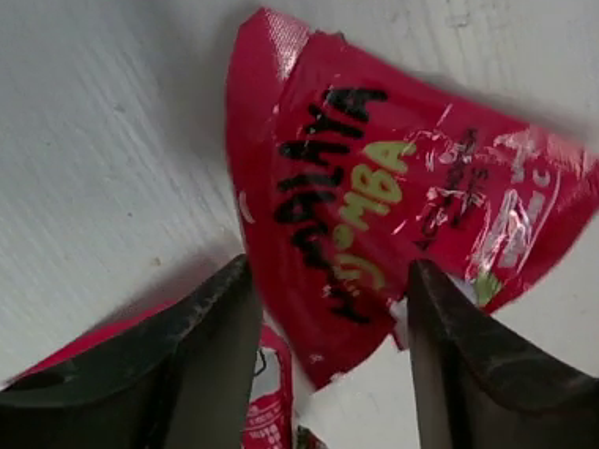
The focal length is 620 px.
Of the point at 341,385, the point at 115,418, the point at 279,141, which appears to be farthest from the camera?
the point at 341,385

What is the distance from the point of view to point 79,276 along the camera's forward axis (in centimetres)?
17.9

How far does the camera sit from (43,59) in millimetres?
143

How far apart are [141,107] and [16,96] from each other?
0.091ft

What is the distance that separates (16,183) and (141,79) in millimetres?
44

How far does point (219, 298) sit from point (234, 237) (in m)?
0.062

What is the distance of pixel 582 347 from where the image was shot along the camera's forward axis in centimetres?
21.2

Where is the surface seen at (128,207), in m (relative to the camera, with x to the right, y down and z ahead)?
(-0.045, -0.005, 0.167)

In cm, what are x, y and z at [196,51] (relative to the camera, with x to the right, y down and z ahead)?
(-2.4, -4.0, 14.3)

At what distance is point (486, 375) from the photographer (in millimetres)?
74

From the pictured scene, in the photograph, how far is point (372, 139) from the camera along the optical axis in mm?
149

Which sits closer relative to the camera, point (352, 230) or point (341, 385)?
point (352, 230)

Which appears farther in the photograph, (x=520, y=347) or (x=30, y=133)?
(x=30, y=133)

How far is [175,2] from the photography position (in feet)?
0.449

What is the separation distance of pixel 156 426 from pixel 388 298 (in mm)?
85

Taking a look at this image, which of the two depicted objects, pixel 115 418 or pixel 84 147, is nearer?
pixel 115 418

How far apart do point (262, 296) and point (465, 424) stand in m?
0.086

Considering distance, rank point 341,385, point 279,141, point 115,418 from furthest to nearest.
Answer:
1. point 341,385
2. point 279,141
3. point 115,418

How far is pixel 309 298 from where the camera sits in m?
0.152

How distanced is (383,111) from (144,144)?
0.196 ft

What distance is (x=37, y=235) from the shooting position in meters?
0.170

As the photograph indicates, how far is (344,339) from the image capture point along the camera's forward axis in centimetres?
15.4

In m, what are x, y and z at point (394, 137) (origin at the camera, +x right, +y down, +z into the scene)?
(0.023, -0.021, 0.149)
